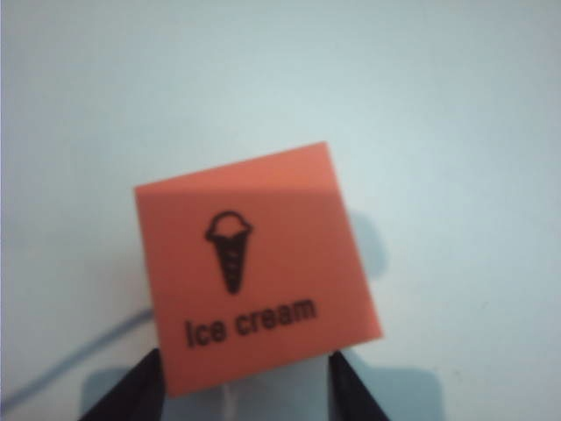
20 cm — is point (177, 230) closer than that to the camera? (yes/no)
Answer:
yes
